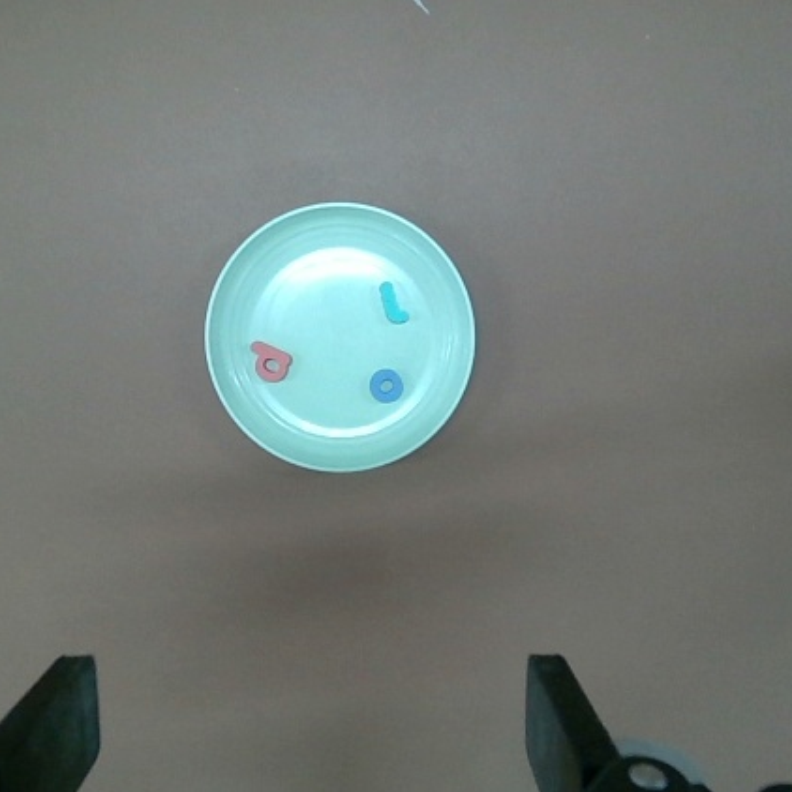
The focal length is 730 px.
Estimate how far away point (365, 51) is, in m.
0.527
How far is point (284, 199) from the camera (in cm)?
54.1
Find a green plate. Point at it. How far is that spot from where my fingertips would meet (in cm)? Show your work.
Where the fingertips would meet: pixel (314, 671), depth ~ 16.4 cm
Green plate: pixel (340, 327), depth ~ 55.1 cm
Ahead = object depth - fingertip depth = 55.1 - 16.4 = 38.7 cm
Right of the fingertips ~ -0.5 cm
Down from the fingertips ~ -11.4 cm
Total distance = sqrt(ahead**2 + right**2 + down**2) = sqrt(38.7**2 + (-0.5)**2 + (-11.4)**2) = 40.3 cm
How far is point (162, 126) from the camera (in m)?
0.533
